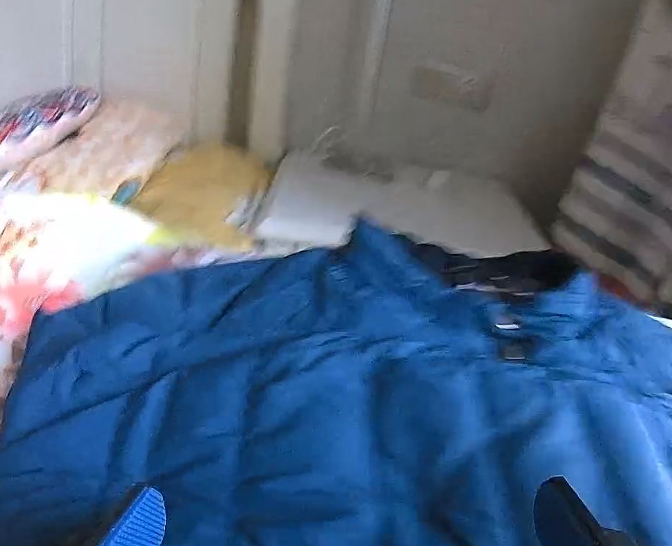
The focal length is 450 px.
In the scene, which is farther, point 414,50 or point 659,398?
point 414,50

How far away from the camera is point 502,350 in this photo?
23.9cm

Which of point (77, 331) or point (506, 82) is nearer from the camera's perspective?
point (77, 331)

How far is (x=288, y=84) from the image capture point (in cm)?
88.6

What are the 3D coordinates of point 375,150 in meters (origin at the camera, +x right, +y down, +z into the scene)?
(0.083, -0.273, 0.966)

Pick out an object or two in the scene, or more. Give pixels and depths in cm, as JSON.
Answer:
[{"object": "blue quilted jacket", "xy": [347, 463], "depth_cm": 14.0}, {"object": "white headboard", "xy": [55, 39], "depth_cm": 77.9}]

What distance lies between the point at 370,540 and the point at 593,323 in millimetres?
228

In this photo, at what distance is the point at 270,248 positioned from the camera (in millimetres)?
657

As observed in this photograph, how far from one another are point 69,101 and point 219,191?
36.6 centimetres

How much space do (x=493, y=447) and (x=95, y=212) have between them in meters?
0.33

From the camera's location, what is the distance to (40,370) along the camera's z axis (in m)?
0.17

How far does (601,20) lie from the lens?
2.504ft

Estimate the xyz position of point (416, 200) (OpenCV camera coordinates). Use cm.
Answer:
(14.5, -13.6, 81.2)

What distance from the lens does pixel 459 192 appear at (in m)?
0.88

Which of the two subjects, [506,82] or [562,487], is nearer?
[562,487]

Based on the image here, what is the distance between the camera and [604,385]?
19.0cm

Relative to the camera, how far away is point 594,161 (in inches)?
28.15

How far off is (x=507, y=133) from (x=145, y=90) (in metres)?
0.79
